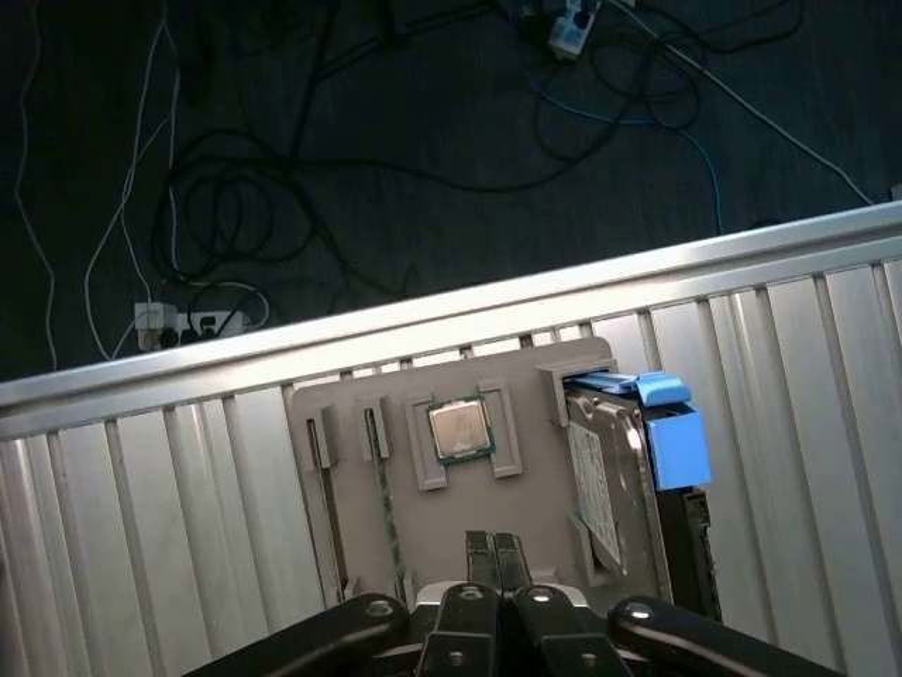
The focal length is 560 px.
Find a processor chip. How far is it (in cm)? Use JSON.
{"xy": [458, 430], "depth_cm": 34.6}
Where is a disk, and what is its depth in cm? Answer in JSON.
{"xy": [605, 481], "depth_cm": 26.1}
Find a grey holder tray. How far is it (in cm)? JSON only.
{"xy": [543, 494], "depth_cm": 35.4}
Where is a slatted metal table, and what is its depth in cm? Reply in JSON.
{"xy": [171, 523], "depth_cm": 36.3}
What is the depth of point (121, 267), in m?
1.224
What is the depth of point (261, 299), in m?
1.206
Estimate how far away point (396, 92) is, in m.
1.207
